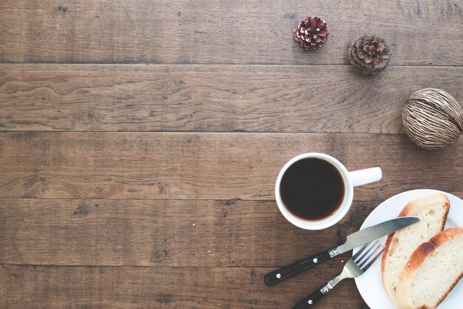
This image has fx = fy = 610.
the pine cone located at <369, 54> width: 2 inches
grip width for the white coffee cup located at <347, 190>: 3 inches
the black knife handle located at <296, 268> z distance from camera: 30 inches
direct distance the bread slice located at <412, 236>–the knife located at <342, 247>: 3 inches
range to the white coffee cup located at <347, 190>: 28 inches
